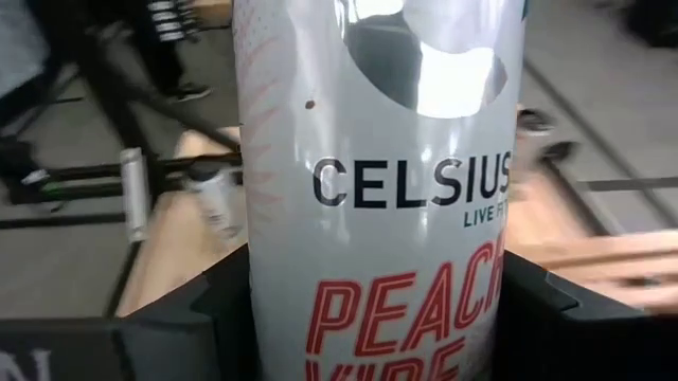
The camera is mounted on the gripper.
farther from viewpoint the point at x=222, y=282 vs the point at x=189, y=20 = The point at x=189, y=20.
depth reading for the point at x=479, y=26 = 54 millimeters.
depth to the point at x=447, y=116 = 54 millimeters.
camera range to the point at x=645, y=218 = 1554 millimeters.
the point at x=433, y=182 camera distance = 55 millimeters.
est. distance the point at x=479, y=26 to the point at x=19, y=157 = 798 millimeters.
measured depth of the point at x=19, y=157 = 600 millimeters.
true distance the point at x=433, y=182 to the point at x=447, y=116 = 11 millimeters.
